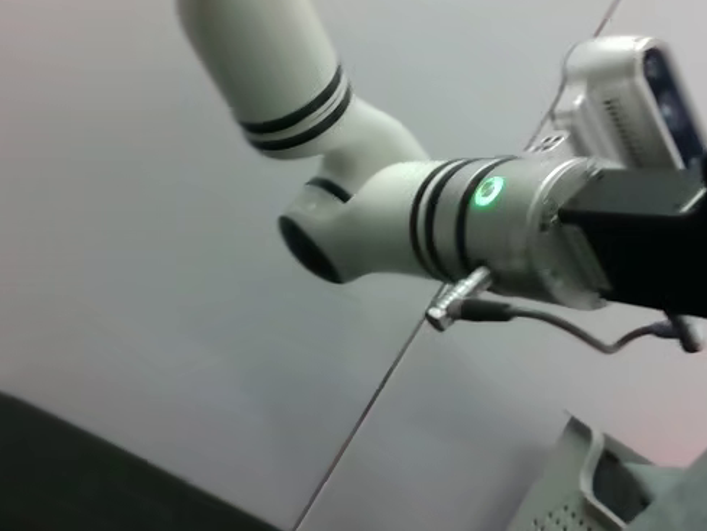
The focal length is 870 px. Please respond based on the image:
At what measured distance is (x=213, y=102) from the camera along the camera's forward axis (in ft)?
2.014

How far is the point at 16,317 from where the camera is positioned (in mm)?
615

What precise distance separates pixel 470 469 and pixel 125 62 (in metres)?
0.394

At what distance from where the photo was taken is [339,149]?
43.2cm

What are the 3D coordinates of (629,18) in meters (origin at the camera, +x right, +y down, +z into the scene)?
(0.204, -0.183, 0.653)

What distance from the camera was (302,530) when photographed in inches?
26.17

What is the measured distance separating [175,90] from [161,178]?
62 millimetres

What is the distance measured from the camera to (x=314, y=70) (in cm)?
39.9

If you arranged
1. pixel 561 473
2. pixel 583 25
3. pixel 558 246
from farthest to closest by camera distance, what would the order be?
pixel 583 25, pixel 561 473, pixel 558 246

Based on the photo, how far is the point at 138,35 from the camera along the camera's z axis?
0.601m

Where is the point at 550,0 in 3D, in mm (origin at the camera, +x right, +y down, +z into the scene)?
(143, -192, 641)

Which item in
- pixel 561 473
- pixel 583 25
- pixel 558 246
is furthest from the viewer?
pixel 583 25

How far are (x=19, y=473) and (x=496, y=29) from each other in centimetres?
43.3

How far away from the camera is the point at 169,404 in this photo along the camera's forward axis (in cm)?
63.8

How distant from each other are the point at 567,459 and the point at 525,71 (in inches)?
11.01

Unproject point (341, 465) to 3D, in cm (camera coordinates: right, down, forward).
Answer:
(-0.9, 15.2, 66.5)

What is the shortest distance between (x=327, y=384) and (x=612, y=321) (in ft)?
0.749

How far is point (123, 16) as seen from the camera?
598 mm

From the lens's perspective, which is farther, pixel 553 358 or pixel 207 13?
pixel 553 358

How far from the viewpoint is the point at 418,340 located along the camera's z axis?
66.1cm

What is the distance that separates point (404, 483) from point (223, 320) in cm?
18.9

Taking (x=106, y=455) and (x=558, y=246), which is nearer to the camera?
(x=558, y=246)
